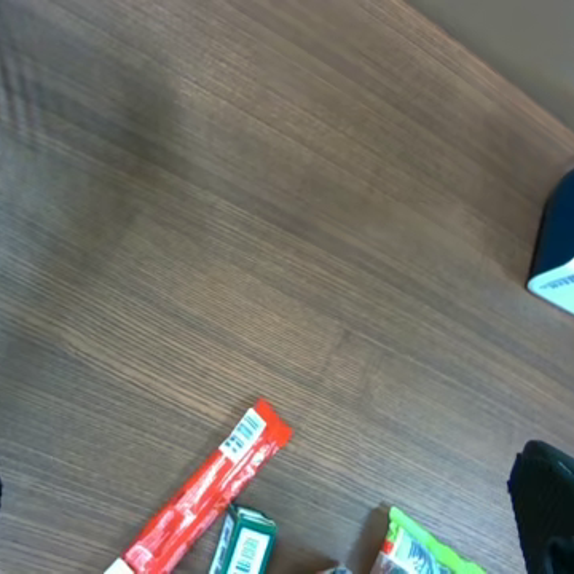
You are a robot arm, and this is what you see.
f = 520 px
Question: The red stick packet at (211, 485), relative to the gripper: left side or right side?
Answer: Left.

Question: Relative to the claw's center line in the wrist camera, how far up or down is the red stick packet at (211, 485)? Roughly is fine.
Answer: Down: 18 cm.

